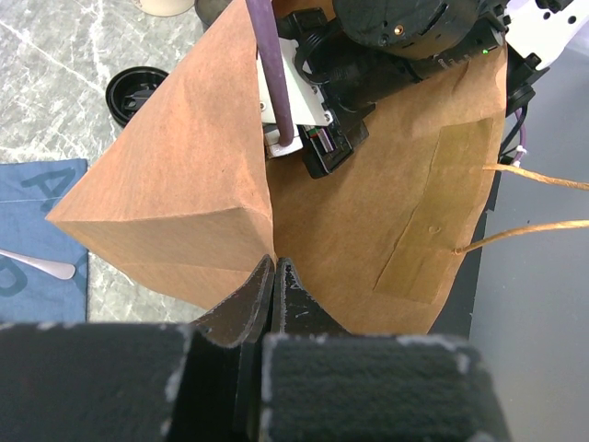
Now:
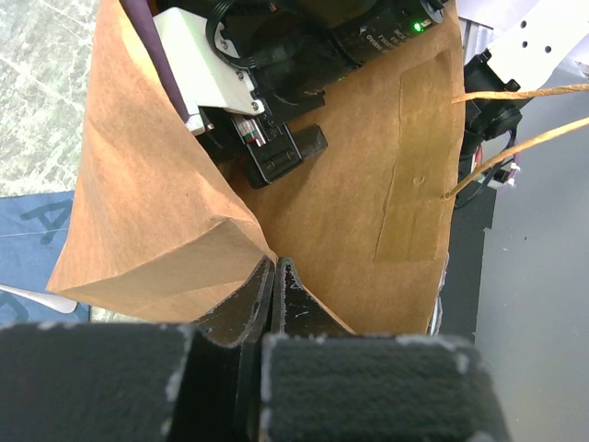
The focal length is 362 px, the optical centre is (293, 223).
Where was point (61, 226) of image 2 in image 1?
[60, 195]
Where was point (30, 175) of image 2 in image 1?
[31, 143]
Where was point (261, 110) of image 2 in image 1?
moved
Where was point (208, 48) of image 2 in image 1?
moved
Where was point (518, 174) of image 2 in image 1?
[524, 156]
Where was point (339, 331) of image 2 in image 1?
on the gripper
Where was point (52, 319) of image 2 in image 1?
[51, 284]
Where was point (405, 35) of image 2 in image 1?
moved
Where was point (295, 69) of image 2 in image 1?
moved
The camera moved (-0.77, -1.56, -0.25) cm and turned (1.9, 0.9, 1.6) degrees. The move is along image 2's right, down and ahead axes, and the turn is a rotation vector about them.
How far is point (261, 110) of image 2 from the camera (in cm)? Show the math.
Same point in image 1: it moved, so can't triangulate
Estimated depth ≈ 22.9 cm
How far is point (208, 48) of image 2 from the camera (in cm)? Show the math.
Same point in image 1: it moved, so can't triangulate
Estimated depth ≈ 18.8 cm
